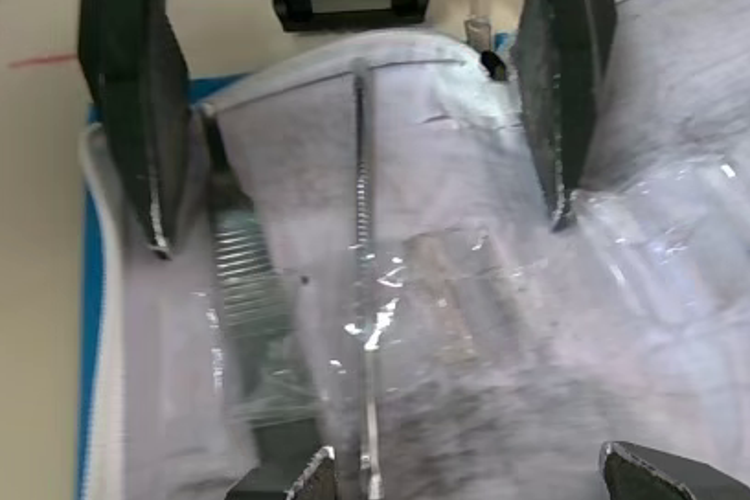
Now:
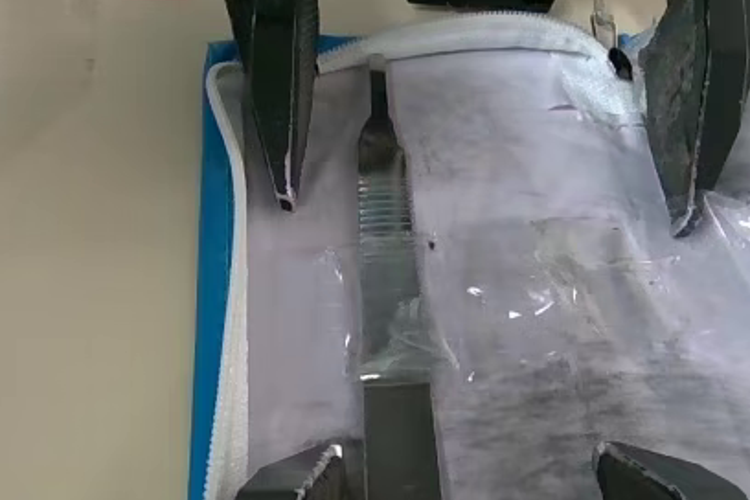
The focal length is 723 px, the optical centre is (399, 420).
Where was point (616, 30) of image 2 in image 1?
[493, 30]
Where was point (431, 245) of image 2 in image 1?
[303, 279]
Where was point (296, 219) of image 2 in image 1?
[175, 267]
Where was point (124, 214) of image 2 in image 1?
[9, 286]
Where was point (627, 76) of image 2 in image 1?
[502, 77]
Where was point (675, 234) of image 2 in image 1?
[551, 231]
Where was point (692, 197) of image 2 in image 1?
[561, 193]
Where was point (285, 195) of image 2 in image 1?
[158, 246]
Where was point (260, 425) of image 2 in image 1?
[135, 479]
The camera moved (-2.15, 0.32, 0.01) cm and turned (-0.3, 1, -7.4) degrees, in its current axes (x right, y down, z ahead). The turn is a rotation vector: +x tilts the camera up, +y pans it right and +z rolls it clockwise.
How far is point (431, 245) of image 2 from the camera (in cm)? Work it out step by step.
Same point in image 1: (303, 279)
Lens distortion: small
Without the rotation = (303, 279) rotated by (0.3, -1, 7.4) degrees = (309, 263)
Shift in x = 309 − 431 = -122 px
Pixels from centre = 309 − 399 = -90 px
Depth = (focal length × move right − pixels from centre × move ahead) / shift = (723 × (-2.15) − (-90) × 0.01) / (-122) = (-1554.45 − (-0.9)) / (-122) = -1553.55 / (-122) = 12.7 cm
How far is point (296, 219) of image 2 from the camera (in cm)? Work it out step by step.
Same point in image 1: (175, 267)
Lens distortion: small
Without the rotation = (175, 267) rotated by (0.3, -1, 7.4) degrees = (183, 234)
Shift in x = 183 − 296 = -113 px
Pixels from centre = 183 − 399 = -216 px
Depth = (focal length × move right − pixels from centre × move ahead) / shift = (723 × (-2.15) − (-216) × 0.01) / (-113) = (-1554.45 − (-2.16)) / (-113) = -1552.29 / (-113) = 13.7 cm
